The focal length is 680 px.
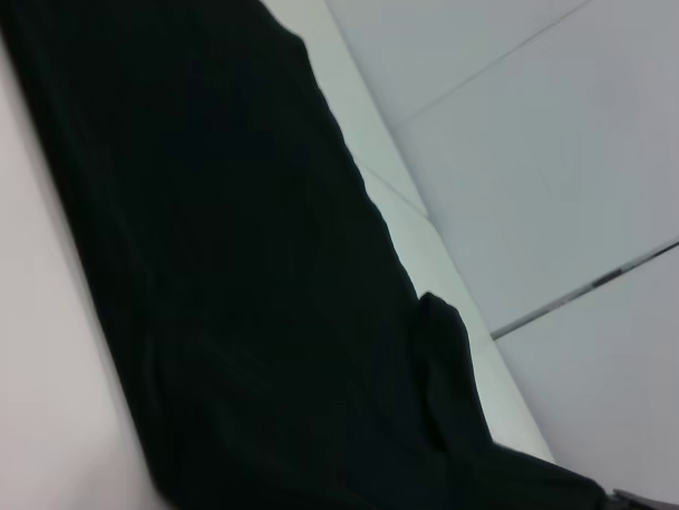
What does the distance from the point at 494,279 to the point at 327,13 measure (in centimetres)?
54.9

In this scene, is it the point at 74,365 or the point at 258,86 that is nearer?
the point at 74,365

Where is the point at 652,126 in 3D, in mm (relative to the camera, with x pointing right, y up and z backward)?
(442, 181, -970)

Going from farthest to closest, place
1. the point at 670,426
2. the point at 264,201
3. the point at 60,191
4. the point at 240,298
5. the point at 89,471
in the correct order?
1. the point at 670,426
2. the point at 264,201
3. the point at 240,298
4. the point at 60,191
5. the point at 89,471

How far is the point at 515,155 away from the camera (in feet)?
3.430

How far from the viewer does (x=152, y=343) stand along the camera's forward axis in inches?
10.93

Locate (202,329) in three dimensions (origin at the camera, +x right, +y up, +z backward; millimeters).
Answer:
(-64, -35, -317)

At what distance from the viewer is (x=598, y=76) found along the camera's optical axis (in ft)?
3.341

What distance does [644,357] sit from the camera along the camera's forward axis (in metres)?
0.905

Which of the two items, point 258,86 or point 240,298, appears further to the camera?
point 258,86

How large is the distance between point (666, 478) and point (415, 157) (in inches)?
23.01

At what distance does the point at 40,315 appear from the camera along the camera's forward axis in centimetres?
23.8

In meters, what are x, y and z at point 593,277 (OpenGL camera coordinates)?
(0.356, -0.031, -0.960)

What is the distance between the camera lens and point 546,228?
3.286ft

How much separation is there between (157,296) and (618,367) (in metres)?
0.777

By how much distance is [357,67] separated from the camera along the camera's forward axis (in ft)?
3.870

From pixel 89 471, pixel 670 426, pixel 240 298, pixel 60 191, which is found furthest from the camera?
pixel 670 426

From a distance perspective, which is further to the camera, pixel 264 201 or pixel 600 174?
pixel 600 174

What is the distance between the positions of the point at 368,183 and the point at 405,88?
0.396 meters

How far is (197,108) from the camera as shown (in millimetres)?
459

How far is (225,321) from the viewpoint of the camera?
34.2cm

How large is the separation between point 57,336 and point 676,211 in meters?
0.893

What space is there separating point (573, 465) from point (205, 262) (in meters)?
0.728
